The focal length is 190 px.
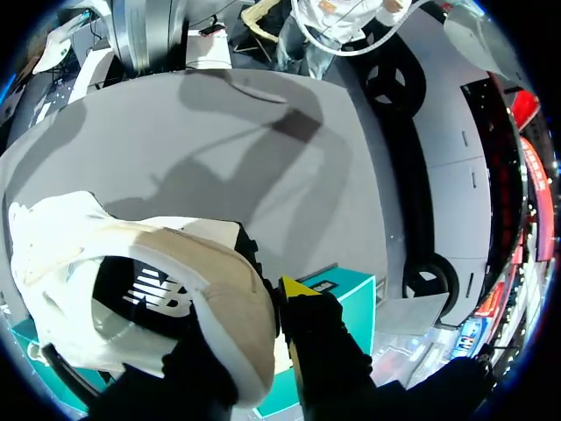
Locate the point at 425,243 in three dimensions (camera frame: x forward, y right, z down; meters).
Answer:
(1.706, 1.875, 0.423)

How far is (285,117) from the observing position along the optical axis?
1.544 ft

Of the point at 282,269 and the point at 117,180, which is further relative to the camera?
the point at 282,269

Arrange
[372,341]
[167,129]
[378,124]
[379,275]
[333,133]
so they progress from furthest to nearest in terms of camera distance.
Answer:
[378,124] → [379,275] → [333,133] → [372,341] → [167,129]

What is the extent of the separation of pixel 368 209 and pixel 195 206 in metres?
0.534

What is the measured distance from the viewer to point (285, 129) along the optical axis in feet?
1.531

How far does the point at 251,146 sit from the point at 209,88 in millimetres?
204

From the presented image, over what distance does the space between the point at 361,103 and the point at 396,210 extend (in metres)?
1.416

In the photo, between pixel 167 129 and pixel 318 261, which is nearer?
pixel 167 129

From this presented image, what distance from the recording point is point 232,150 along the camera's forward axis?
1.326 feet

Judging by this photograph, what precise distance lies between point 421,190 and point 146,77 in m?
2.490

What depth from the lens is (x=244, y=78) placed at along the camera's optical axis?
428 millimetres

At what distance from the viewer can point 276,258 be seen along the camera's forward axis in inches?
16.86

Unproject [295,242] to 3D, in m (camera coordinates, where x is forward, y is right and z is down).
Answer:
(0.453, 0.053, 0.082)

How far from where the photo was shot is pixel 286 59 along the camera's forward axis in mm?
958

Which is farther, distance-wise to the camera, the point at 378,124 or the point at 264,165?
the point at 378,124

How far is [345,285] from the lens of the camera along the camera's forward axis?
366 mm

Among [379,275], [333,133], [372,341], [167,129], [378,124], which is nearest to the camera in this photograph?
[167,129]

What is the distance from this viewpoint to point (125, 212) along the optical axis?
0.296m

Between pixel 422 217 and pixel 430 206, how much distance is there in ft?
0.577

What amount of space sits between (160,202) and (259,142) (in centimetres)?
26.6

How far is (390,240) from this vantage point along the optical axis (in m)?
1.864

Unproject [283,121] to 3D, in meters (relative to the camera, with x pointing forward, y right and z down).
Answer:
(0.467, 0.025, -0.240)
